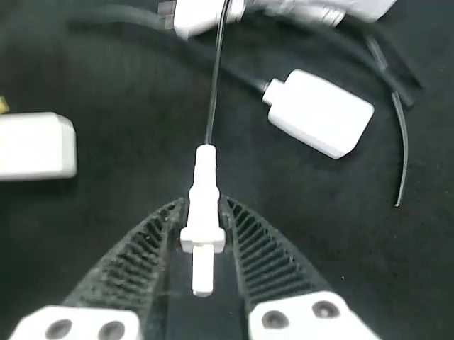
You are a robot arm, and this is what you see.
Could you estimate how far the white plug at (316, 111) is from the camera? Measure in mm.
Roughly 170 mm
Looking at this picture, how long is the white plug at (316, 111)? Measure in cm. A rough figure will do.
Roughly 6 cm
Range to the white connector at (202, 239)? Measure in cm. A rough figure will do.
Roughly 12 cm
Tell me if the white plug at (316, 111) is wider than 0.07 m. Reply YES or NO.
NO
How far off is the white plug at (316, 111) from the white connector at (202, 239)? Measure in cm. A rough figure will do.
Roughly 10 cm
